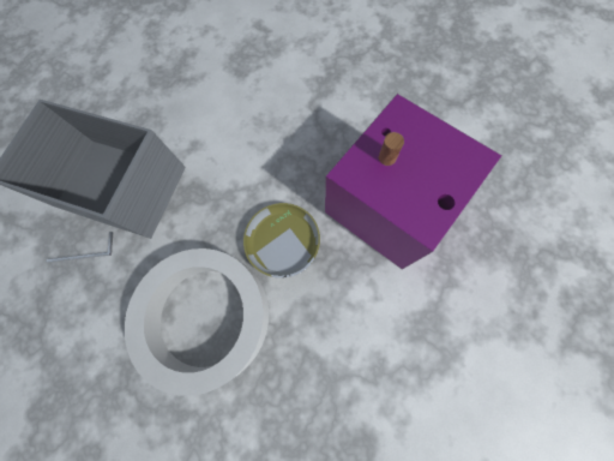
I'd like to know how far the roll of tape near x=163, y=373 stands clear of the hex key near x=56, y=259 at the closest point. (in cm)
approx. 5 cm
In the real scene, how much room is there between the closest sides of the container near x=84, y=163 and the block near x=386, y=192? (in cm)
approx. 14 cm
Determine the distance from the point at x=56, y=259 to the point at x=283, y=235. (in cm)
approx. 20 cm
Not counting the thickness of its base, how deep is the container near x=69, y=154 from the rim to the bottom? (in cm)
approx. 6 cm
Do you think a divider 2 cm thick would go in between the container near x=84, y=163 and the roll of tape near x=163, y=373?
yes
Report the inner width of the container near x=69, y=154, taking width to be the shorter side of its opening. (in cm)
approx. 7 cm
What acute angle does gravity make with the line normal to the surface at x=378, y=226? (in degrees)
approx. 90°
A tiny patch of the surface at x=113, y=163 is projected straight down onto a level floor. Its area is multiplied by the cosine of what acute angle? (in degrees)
approx. 0°
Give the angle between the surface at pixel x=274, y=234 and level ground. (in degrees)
approx. 0°
